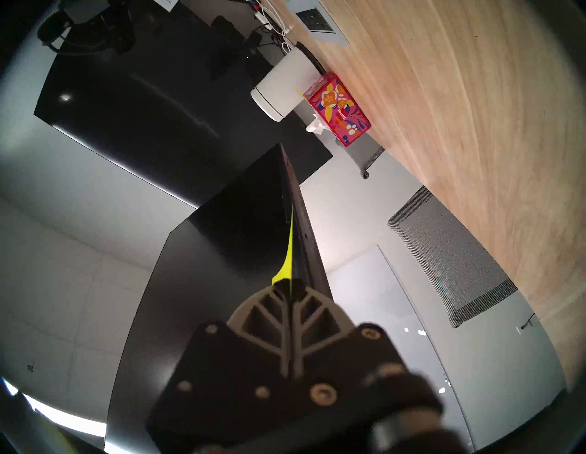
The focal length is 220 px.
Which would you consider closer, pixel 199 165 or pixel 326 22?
pixel 326 22

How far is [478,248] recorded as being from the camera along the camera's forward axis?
23.58 inches

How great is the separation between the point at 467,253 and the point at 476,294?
12.6 centimetres

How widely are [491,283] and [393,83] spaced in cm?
60.2

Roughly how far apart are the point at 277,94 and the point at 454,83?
736 mm

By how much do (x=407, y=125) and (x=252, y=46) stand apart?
3.103ft

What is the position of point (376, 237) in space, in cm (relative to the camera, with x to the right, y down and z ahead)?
(100.4, 14.4, 257.4)

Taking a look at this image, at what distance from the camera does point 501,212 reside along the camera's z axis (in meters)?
0.28

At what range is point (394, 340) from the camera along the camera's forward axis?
213.5 cm

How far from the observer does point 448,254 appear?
26.39 inches

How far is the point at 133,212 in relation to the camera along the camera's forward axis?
5.347 ft

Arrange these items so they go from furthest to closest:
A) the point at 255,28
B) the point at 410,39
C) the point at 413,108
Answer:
the point at 255,28
the point at 413,108
the point at 410,39

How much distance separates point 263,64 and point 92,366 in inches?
91.37

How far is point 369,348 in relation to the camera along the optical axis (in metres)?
0.07

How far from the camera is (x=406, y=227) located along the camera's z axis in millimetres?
813

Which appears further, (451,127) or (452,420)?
(452,420)

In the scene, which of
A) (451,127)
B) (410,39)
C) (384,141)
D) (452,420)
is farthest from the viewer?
(452,420)

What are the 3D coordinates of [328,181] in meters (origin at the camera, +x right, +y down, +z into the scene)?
(0.311, -0.371, 1.845)

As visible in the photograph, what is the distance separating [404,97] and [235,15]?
43.53 inches

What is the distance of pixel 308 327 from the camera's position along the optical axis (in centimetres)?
8.3

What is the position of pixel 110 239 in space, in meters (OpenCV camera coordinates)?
(-1.593, 0.126, 1.767)

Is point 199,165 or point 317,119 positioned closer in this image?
point 317,119

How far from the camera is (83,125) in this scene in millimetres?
1028
